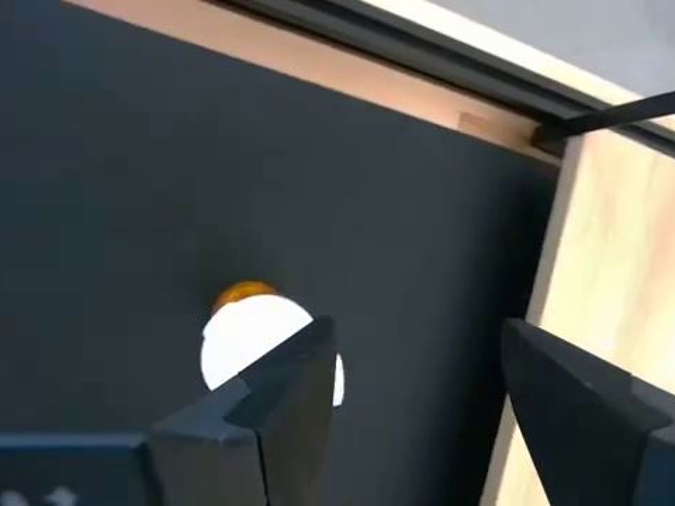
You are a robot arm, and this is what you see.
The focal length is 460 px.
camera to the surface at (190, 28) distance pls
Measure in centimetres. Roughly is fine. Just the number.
22

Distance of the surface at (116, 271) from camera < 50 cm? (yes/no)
Yes

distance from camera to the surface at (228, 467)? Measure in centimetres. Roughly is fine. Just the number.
5

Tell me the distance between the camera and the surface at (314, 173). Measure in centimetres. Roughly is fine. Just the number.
24

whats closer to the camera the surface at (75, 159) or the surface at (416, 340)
surface at (75, 159)

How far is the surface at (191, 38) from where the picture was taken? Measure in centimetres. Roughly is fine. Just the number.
22

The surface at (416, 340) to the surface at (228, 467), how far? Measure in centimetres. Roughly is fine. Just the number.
22

